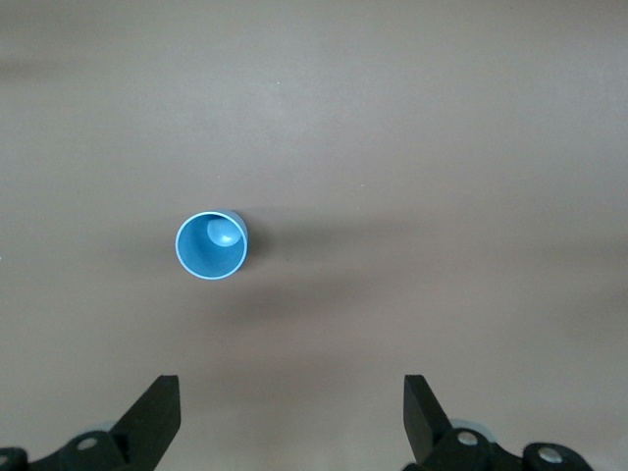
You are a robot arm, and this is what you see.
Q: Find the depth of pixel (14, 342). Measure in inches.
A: About 20.9 inches.
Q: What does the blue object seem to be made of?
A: Smooth, shiny plastic
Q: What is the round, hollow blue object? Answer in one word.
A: Cup
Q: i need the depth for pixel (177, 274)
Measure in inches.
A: About 20.8 inches.
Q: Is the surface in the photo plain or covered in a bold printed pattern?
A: Plain, no bold pattern
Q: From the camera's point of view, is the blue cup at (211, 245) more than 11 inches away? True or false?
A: True.
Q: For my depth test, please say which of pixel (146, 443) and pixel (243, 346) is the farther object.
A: Pixel (243, 346).
